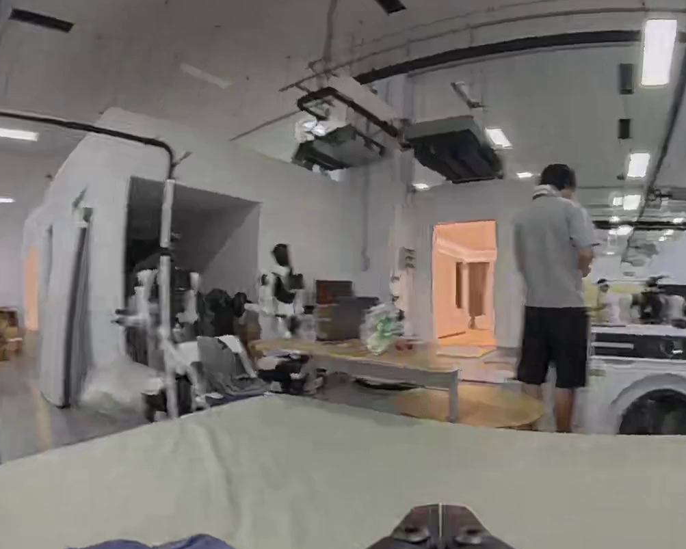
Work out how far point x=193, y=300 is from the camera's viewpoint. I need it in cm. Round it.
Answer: It's about 327 centimetres away.
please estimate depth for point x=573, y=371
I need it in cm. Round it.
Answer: Looks like 171 centimetres.
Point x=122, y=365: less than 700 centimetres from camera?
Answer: Yes.
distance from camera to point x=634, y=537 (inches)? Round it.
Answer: Point x=634, y=537 sits about 14 inches away.
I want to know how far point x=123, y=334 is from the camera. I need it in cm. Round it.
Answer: It's 367 centimetres away.
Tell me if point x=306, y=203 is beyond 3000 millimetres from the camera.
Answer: Yes.
